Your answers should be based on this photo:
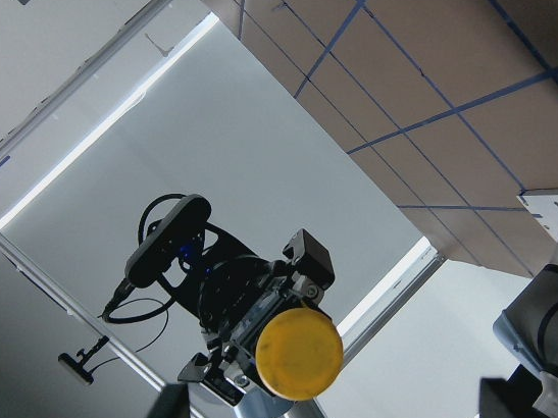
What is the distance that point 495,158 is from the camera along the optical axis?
0.823 m

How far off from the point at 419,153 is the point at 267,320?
2.671 ft

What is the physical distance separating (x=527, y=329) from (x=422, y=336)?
1913mm

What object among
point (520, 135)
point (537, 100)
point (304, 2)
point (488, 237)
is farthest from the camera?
point (488, 237)

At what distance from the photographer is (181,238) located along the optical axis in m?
0.411

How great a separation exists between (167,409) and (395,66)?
818mm

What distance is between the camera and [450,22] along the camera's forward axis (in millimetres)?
644

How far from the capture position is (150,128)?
2.311m

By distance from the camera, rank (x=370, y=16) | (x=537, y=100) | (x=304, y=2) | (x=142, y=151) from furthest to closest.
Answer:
(x=142, y=151), (x=304, y=2), (x=370, y=16), (x=537, y=100)

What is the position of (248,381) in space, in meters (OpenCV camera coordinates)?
(-0.022, 0.122, 0.332)

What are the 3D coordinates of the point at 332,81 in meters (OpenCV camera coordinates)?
(0.126, -0.303, 1.128)

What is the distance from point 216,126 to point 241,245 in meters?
1.984

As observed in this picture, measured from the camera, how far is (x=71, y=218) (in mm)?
2284

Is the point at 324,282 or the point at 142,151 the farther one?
the point at 142,151

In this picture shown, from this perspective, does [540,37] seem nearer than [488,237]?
Yes

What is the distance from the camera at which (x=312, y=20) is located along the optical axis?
958 millimetres

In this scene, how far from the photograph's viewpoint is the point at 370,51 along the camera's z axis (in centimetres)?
87.4

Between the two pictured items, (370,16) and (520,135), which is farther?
(370,16)

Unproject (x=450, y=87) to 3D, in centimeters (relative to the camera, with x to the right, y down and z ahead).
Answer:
(27.7, -19.7, 76.3)

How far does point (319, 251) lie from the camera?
40.5 cm

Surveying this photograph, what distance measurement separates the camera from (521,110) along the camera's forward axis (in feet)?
2.179

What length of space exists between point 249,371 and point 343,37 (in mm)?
752

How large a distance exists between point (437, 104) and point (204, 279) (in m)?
0.601
